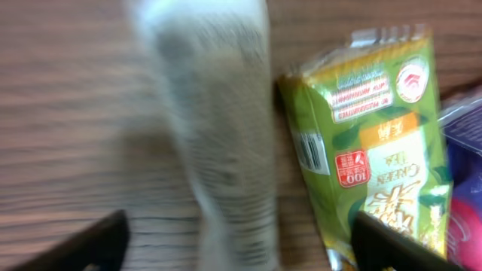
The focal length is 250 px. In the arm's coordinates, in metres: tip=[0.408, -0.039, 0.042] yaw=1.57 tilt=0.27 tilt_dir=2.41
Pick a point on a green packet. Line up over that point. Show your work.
Green packet: pixel (360, 94)
Spot straight below the gripper: (224, 178)
Gap right in the picture ≈ 0.052 m
Gap up in the picture ≈ 0.049 m
Picture right, in the arm's axes = (cos(yaw), sin(yaw)) = (cos(1.57), sin(1.57)) = (0.001, 1.000)
Picture up, in the arm's axes = (-sin(yaw), cos(yaw)) = (-1.000, 0.001)
Move = gap right × picture right + gap up × picture up = 0.052 × (0.001, 1.000) + 0.049 × (-1.000, 0.001) = (-0.049, 0.052) m
New position = tip + move = (0.408, -0.039) + (-0.049, 0.052) = (0.359, 0.013) m
Distance to move = √((-0.049)² + 0.052²) = 0.071 m
Already lined up (within 0.02 m)? 0.071 ≥ 0.02, so no
